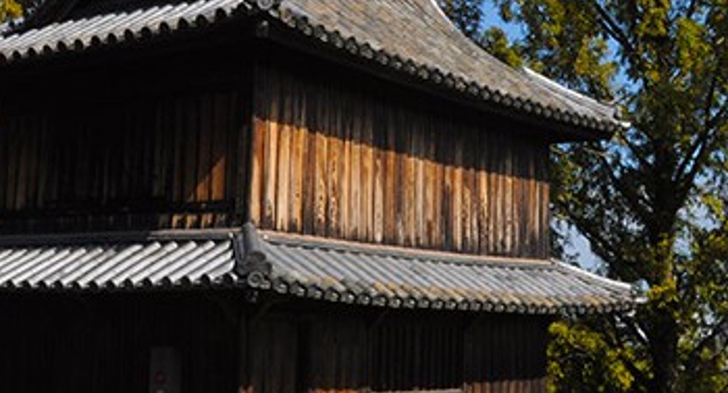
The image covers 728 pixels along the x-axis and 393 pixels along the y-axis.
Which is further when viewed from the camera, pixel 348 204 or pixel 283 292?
pixel 348 204

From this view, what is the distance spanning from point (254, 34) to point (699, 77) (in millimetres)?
12274

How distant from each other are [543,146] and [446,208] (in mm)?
3233

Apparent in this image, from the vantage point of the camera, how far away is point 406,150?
55.4 feet

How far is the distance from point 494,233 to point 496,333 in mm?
1506

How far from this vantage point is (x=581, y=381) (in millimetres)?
25748

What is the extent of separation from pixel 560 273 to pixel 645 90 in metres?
5.53

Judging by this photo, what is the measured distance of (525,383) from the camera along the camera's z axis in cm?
1909

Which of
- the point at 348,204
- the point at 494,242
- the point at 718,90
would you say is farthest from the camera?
the point at 718,90

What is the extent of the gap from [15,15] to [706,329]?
49.0 feet

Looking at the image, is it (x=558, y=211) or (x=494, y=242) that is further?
(x=558, y=211)

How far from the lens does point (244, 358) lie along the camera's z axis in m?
13.9

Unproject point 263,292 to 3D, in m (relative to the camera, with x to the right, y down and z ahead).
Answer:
(-1.09, 1.03, 13.44)

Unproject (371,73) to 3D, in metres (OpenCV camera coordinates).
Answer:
(0.10, -1.59, 15.84)

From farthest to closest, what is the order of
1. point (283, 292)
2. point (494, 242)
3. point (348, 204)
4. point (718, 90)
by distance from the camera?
1. point (718, 90)
2. point (494, 242)
3. point (348, 204)
4. point (283, 292)

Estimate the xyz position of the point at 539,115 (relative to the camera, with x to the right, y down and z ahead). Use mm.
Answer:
(2672, -1231, 18529)

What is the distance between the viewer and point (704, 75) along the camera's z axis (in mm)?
23141

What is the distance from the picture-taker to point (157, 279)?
43.2 feet

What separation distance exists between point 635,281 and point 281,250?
12069 mm

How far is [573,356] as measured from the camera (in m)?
25.9

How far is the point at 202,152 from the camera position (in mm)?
14861

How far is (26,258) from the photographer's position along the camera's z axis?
1564 centimetres
